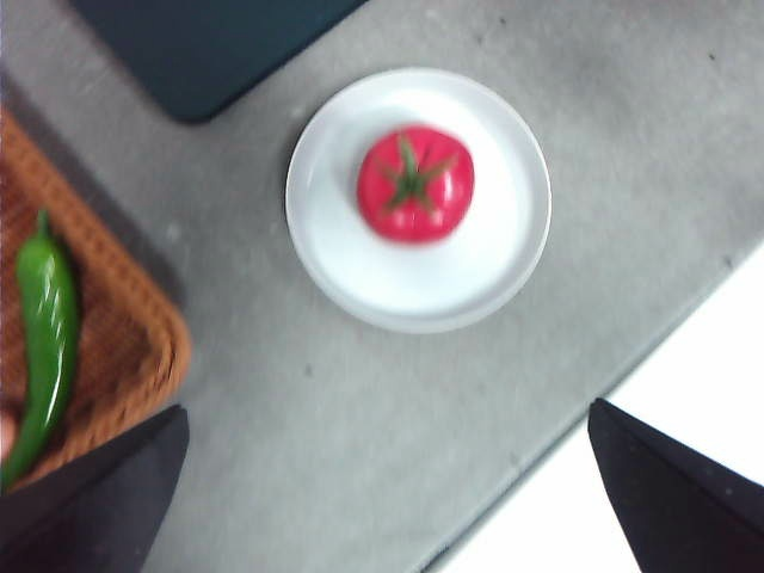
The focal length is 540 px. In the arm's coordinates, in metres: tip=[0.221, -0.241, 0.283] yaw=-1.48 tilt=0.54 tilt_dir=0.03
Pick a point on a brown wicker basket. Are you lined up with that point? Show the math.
Brown wicker basket: at (134, 355)
Where the gripper would land: (380, 395)
Offset right in the picture ≈ -0.164 m
Offset up in the picture ≈ 0.028 m
Picture right, in the arm's axes = (cos(yaw), sin(yaw)) = (cos(-1.48), sin(-1.48)) = (0.091, -0.996)
Picture up, in the arm's axes = (-sin(yaw), cos(yaw)) = (0.996, 0.091)
Move = offset right · picture right + offset up · picture up = -0.164 · (0.091, -0.996) + 0.028 · (0.996, 0.091) = (0.013, 0.166) m
Target = tip + move = (0.221, -0.241) + (0.013, 0.166) = (0.234, -0.075) m
Length of the move = √(0.013² + 0.166²) = 0.167 m
Lined up (within 0.02 m)? 0.167 ≥ 0.02, so no
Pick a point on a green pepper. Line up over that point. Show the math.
Green pepper: at (43, 271)
Where the gripper would land: (380, 395)
Offset right in the picture ≈ -0.207 m
Offset up in the picture ≈ 0.077 m
Picture right, in the arm's axes = (cos(yaw), sin(yaw)) = (cos(-1.48), sin(-1.48)) = (0.091, -0.996)
Picture up, in the arm's axes = (-sin(yaw), cos(yaw)) = (0.996, 0.091)
Move = offset right · picture right + offset up · picture up = -0.207 · (0.091, -0.996) + 0.077 · (0.996, 0.091) = (0.058, 0.213) m
Target = tip + move = (0.221, -0.241) + (0.058, 0.213) = (0.279, -0.028) m
Length of the move = √(0.058² + 0.213²) = 0.221 m
Lined up to begin with (within 0.02 m)? 0.221 ≥ 0.02, so no
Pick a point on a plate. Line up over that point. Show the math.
Plate: at (433, 287)
Where the gripper would land: (380, 395)
Offset right in the picture ≈ 0.038 m
Offset up in the picture ≈ 0.076 m
Picture right, in the arm's axes = (cos(yaw), sin(yaw)) = (cos(-1.48), sin(-1.48)) = (0.091, -0.996)
Picture up, in the arm's axes = (-sin(yaw), cos(yaw)) = (0.996, 0.091)
Move = offset right · picture right + offset up · picture up = 0.038 · (0.091, -0.996) + 0.076 · (0.996, 0.091) = (0.079, -0.031) m
Target = tip + move = (0.221, -0.241) + (0.079, -0.031) = (0.300, -0.272) m
Length of the move = √(0.079² + (-0.031)²) = 0.085 m
Lined up to begin with (within 0.02 m)? 0.085 ≥ 0.02, so no
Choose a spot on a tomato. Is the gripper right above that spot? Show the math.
Tomato: at (418, 172)
Where the gripper would land: (380, 395)
Offset right in the picture ≈ 0.023 m
Offset up in the picture ≈ 0.138 m
Picture right, in the arm's axes = (cos(yaw), sin(yaw)) = (cos(-1.48), sin(-1.48)) = (0.091, -0.996)
Picture up, in the arm's axes = (-sin(yaw), cos(yaw)) = (0.996, 0.091)
Move = offset right · picture right + offset up · picture up = 0.023 · (0.091, -0.996) + 0.138 · (0.996, 0.091) = (0.140, -0.010) m
Target = tip + move = (0.221, -0.241) + (0.140, -0.010) = (0.361, -0.251) m
Length of the move = √(0.140² + (-0.010)²) = 0.140 m
Lined up (within 0.02 m)? 0.140 ≥ 0.02, so no
